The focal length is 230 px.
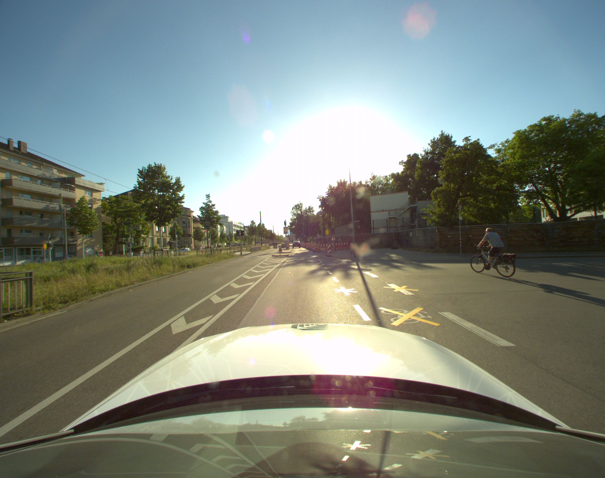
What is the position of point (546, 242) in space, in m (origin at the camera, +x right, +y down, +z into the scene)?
(17.64, 0.36, 16.67)

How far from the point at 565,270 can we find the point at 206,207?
24.9 m

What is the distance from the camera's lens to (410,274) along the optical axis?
9246 millimetres

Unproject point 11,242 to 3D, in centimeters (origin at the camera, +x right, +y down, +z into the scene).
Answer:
(-4219, 74, 3234)

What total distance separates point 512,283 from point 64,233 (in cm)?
6088

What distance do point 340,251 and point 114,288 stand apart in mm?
24643

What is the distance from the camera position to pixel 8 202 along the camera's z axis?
107 ft

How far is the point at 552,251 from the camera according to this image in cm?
1625

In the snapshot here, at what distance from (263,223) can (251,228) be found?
20899 mm

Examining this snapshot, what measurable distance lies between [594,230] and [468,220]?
7.25m

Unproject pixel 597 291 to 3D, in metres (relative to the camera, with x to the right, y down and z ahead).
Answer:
(7.53, 1.37, 5.87)

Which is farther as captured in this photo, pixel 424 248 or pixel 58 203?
pixel 58 203

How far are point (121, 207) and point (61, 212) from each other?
15382 millimetres

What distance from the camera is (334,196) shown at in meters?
55.3

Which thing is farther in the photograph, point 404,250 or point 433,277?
point 404,250

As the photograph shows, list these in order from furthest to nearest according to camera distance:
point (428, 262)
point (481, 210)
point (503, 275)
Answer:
point (481, 210), point (428, 262), point (503, 275)

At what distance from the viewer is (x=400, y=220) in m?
37.3

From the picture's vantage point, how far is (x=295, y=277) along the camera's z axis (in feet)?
31.3

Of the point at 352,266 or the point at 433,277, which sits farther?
the point at 352,266

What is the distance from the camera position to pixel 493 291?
6.11 metres

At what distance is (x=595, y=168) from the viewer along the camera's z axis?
16.3 m

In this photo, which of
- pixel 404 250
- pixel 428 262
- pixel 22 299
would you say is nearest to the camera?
pixel 22 299

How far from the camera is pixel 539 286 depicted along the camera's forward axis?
6634mm
